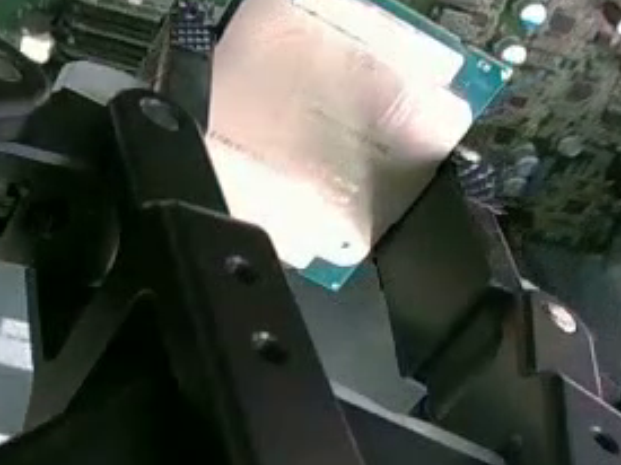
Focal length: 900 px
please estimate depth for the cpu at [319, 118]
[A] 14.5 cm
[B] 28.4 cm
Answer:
A
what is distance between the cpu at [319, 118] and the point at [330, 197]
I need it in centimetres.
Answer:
1.5 cm
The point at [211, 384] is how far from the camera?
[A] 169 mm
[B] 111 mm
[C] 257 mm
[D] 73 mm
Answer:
D
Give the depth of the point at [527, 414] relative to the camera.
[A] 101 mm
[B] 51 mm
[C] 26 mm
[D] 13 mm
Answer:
A
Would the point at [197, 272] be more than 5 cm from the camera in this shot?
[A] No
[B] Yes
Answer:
B
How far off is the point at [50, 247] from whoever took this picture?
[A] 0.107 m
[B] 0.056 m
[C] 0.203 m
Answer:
A
